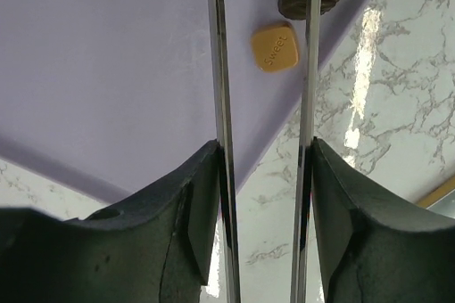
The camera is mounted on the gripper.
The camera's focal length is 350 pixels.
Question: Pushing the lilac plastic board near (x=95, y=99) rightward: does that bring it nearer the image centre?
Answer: yes

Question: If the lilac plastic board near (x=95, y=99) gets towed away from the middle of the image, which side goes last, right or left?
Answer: right

